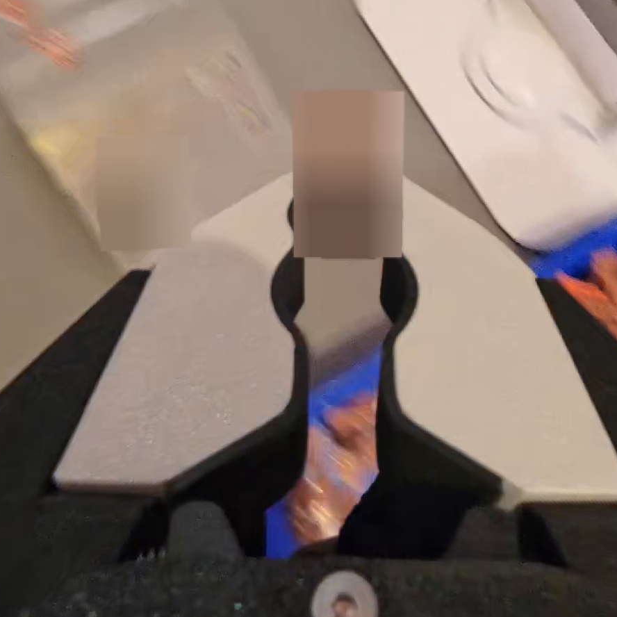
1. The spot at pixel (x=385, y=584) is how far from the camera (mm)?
~56 mm
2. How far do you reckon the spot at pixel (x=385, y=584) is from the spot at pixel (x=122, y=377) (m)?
~0.043 m
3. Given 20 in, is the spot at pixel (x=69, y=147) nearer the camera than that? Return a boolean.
true
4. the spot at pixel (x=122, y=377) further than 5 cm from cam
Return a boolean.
true
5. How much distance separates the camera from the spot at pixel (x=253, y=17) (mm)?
~354 mm
